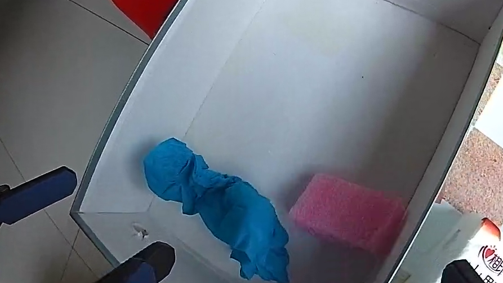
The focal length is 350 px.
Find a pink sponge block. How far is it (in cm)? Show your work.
Pixel: (335, 209)
Endpoints: (337, 241), (357, 185)
Size in the image = sqrt((357 - 337)^2 + (241 - 185)^2) = 59 px
True size ≈ 4.3 cm
Depth = focal length * true size / size in the image = 350 * 4.3 / 59 = 25.5 cm
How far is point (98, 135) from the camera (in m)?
1.03
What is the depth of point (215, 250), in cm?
28.0
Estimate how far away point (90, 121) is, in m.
1.05
